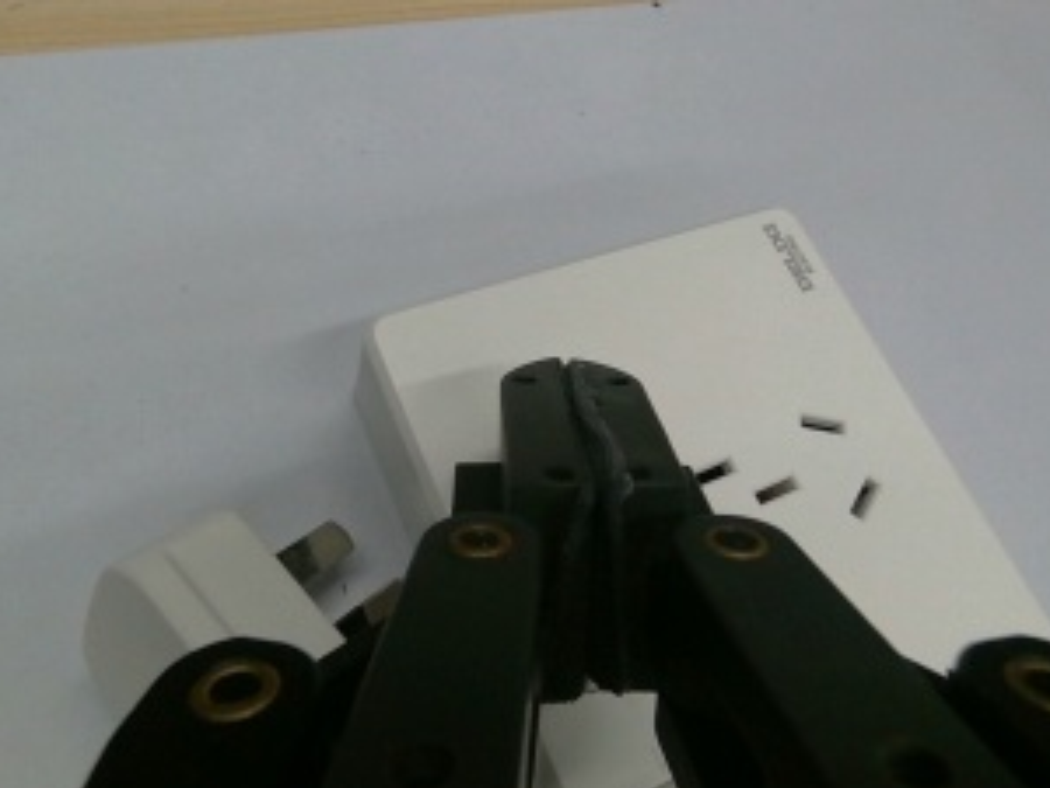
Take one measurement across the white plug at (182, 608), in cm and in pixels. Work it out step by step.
True size ≈ 3.3 cm
Opposite edges: (84, 637), (322, 569)
Size in pixels = √((322 - 84)² + (637 - 569)²) = 248 px
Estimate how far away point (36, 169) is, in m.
0.14
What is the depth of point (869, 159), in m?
0.19
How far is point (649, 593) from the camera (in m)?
0.08
